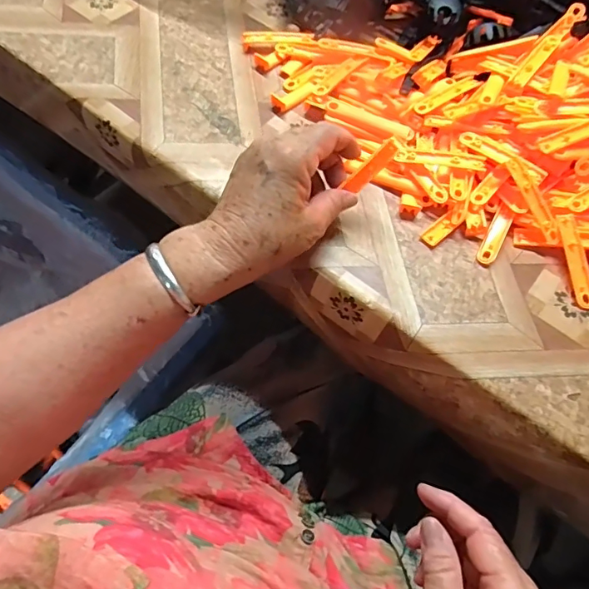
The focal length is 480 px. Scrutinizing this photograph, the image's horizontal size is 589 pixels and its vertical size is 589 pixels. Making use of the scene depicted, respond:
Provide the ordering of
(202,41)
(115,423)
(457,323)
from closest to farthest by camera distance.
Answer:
(457,323) < (202,41) < (115,423)

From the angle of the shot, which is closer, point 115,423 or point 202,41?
point 202,41

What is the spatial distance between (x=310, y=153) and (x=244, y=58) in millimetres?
221

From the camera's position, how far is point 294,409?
1.566 feet

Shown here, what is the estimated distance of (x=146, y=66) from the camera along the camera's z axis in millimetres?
458

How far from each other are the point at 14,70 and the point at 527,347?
52.6 centimetres

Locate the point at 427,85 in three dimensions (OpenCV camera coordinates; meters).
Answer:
(0.123, -0.194, 0.445)

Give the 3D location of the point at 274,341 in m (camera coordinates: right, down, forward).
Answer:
(-0.021, 0.051, 0.525)

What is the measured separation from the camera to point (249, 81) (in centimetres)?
46.1

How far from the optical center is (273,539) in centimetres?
36.3

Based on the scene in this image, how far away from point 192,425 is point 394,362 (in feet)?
0.667

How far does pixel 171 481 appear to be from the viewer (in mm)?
383

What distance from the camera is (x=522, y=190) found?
0.388 metres

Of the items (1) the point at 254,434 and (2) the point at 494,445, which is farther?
(1) the point at 254,434

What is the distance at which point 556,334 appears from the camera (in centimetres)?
36.2

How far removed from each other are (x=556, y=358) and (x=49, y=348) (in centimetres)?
34.5

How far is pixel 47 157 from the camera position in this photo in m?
1.118

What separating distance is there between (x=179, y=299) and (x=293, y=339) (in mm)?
232

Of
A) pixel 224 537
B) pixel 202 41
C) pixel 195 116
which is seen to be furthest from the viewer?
pixel 202 41

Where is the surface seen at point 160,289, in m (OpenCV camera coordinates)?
(-0.084, -0.003, 0.300)

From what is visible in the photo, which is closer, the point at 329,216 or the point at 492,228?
the point at 329,216

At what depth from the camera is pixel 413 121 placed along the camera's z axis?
442 millimetres

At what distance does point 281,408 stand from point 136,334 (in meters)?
0.212
